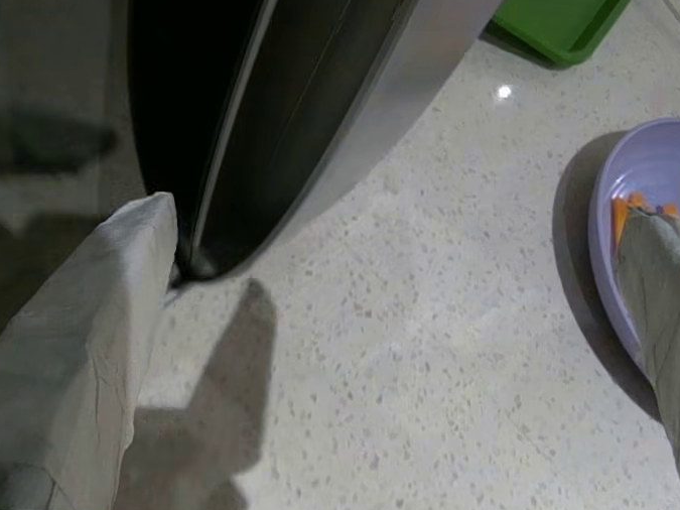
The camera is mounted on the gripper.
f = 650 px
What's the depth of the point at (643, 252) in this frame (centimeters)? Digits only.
11.7
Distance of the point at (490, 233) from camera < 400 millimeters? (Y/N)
Y
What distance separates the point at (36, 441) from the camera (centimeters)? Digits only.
7.2
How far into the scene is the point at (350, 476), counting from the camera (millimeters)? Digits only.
231
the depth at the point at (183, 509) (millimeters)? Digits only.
210
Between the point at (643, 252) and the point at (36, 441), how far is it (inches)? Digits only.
4.0
